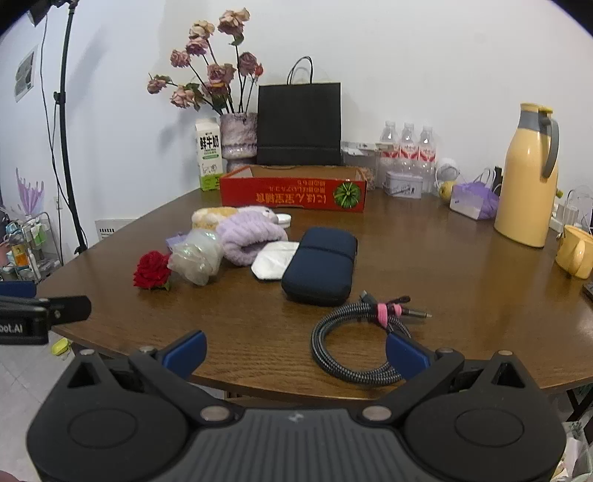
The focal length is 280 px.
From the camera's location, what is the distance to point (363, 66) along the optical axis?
2.285 ft

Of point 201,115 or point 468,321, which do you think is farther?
point 201,115

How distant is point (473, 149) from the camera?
0.74 meters

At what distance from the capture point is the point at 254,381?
200mm

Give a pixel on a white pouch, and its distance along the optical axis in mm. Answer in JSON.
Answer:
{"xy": [274, 259], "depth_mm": 344}

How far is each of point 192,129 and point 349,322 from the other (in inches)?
38.04

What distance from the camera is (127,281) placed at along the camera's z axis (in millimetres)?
327

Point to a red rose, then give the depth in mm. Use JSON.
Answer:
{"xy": [152, 270], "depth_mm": 303}

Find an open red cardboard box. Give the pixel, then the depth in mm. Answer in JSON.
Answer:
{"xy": [293, 192], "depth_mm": 583}

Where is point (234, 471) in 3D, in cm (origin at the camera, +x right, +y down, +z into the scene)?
(-1.1, 3.6, 3.8)

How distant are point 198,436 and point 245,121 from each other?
0.86 m

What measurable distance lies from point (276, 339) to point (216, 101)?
792mm

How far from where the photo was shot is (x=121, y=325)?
0.812 ft

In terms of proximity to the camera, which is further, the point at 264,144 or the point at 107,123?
the point at 107,123

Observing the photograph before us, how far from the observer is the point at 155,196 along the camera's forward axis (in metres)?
1.05

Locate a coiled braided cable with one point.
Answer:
(356, 340)

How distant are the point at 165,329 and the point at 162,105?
1.02 meters

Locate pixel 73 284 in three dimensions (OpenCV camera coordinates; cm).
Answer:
(-34.4, 2.6, 32.0)

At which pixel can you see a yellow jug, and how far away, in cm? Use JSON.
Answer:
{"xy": [526, 174], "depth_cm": 40.1}

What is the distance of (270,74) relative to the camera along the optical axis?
75.9cm

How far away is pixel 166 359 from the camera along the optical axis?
90 millimetres

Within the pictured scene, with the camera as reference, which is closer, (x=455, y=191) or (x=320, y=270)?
(x=320, y=270)

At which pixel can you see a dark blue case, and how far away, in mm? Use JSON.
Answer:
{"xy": [320, 264], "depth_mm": 305}
